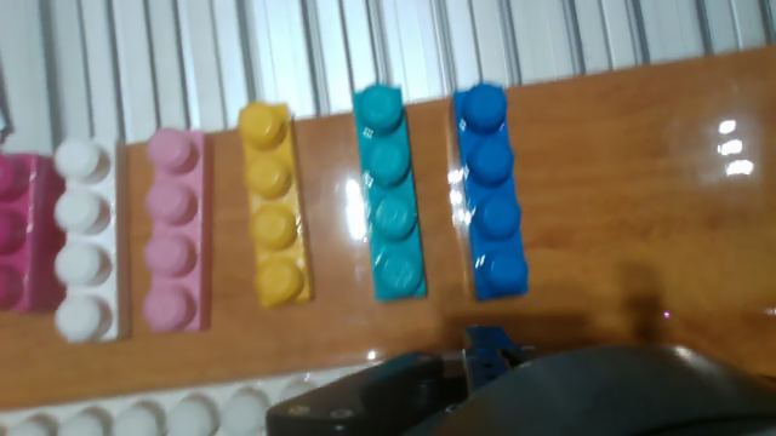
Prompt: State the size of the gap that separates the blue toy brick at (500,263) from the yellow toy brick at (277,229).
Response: 10 cm

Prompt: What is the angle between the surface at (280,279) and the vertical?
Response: 86°

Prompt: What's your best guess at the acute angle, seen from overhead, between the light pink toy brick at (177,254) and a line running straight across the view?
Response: 90°

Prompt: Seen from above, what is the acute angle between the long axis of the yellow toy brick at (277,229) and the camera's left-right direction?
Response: 82°

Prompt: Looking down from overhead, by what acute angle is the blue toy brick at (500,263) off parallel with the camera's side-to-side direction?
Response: 84°

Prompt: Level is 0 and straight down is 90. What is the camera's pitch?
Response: 84°

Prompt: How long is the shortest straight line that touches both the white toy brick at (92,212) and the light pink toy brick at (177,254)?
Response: 2 cm

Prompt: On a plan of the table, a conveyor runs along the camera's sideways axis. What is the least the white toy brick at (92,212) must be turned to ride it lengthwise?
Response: 88°

